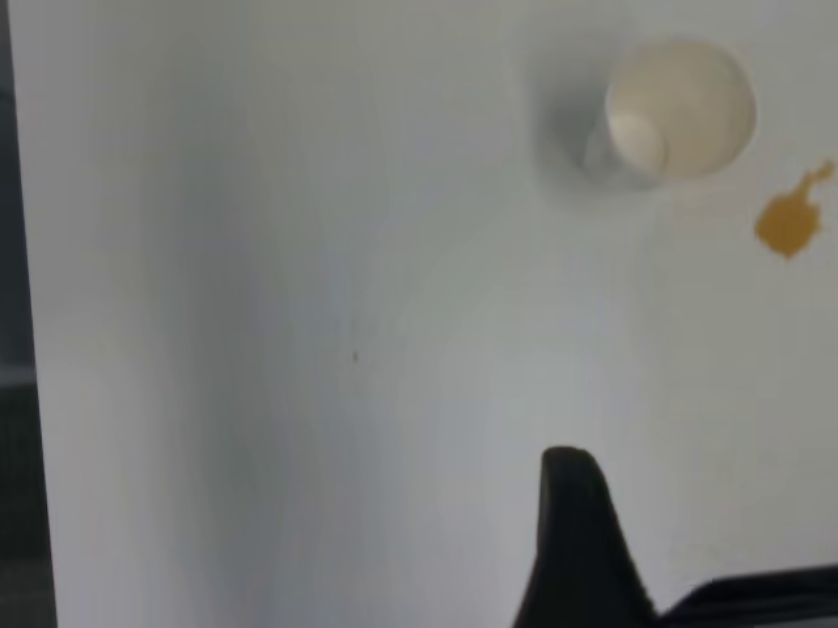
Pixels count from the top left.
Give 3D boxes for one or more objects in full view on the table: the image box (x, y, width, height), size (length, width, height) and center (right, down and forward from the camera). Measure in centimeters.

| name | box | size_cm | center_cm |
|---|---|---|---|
| white cup | [584, 39, 173, 148] | [10.0, 8.7, 7.9] | [16.5, -12.6, 54.4] |

